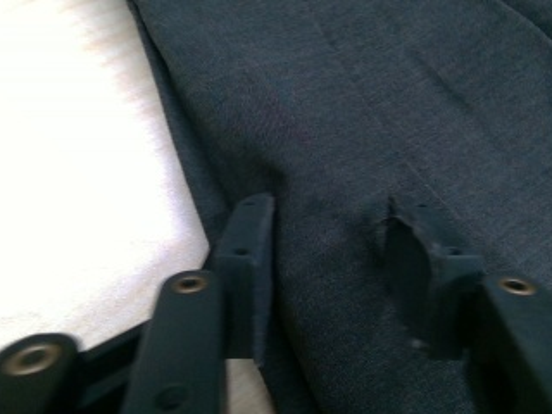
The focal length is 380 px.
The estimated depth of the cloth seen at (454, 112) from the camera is 14 centimetres.
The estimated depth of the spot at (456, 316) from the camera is 7 centimetres.
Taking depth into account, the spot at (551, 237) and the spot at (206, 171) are 11 centimetres apart.
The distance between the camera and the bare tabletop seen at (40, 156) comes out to 13 centimetres.
